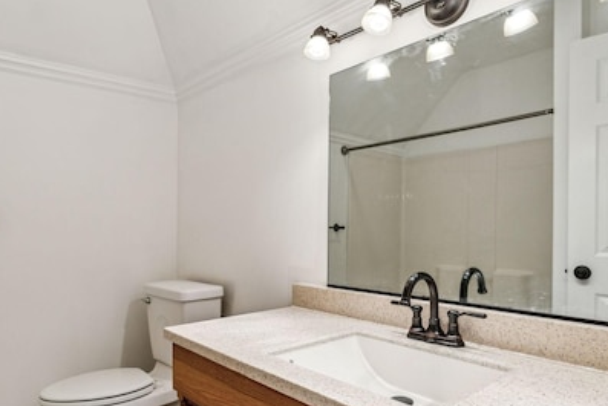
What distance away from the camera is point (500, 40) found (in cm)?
128

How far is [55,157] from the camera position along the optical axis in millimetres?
2095

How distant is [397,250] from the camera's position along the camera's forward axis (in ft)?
4.86

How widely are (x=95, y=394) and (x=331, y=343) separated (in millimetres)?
1035

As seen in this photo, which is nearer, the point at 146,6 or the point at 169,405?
the point at 169,405

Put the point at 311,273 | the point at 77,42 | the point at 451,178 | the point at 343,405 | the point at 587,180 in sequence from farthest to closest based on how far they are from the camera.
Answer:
the point at 77,42 > the point at 311,273 > the point at 451,178 > the point at 587,180 > the point at 343,405

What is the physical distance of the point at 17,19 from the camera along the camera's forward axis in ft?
6.41

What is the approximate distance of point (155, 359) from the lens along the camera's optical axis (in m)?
2.13

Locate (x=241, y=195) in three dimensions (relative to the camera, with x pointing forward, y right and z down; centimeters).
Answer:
(206, -31, -3)

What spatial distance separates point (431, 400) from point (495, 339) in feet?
0.79

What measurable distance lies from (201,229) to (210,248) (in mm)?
142

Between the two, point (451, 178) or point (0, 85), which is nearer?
point (451, 178)

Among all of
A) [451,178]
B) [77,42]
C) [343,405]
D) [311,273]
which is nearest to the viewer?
[343,405]

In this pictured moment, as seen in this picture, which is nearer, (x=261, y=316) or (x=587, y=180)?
(x=587, y=180)

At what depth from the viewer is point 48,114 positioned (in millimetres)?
2090

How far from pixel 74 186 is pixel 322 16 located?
1.44 metres

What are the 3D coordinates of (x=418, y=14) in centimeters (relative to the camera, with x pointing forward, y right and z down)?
(145, 35, -58)

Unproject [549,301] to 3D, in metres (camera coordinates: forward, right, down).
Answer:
(1.11, 0.61, 0.25)

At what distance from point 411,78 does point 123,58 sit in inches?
61.5

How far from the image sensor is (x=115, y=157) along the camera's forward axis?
230 cm

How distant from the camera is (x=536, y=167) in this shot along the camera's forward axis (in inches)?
46.7

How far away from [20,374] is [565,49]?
7.99 ft

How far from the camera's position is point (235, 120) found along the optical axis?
2.14m
